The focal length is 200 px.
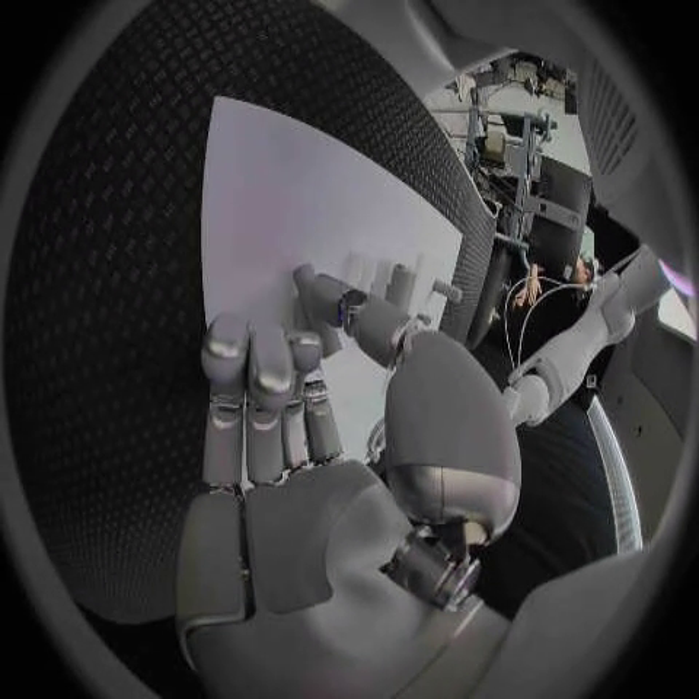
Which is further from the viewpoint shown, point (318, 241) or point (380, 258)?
point (380, 258)

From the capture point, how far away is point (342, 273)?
157 millimetres

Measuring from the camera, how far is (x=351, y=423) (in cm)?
26.2

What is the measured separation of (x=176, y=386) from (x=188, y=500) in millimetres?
102

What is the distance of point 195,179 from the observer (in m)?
0.070

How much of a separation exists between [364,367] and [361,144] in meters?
0.183

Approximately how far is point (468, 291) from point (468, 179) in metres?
0.256

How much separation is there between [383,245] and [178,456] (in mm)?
234

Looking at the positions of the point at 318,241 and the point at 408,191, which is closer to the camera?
the point at 318,241

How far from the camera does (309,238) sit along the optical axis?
127mm

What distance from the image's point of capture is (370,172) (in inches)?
5.39

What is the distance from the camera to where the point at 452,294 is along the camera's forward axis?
0.244 meters

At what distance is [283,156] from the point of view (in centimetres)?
9.3

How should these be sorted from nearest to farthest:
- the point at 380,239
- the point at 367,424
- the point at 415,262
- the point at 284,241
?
the point at 284,241 → the point at 380,239 → the point at 415,262 → the point at 367,424

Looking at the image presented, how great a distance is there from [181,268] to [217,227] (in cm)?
2.8

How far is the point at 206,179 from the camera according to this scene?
0.238 ft

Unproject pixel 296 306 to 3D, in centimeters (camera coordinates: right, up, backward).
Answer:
(-3.6, 2.5, -14.0)

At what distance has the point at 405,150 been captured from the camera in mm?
151

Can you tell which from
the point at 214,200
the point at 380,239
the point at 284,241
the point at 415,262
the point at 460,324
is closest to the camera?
the point at 214,200

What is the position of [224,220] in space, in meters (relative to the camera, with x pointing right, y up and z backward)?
(-0.067, 0.057, -0.088)

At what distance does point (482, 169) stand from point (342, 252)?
137.0 centimetres

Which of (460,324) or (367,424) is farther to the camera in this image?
(460,324)

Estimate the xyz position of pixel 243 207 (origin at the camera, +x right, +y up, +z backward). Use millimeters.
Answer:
(-58, 64, -92)
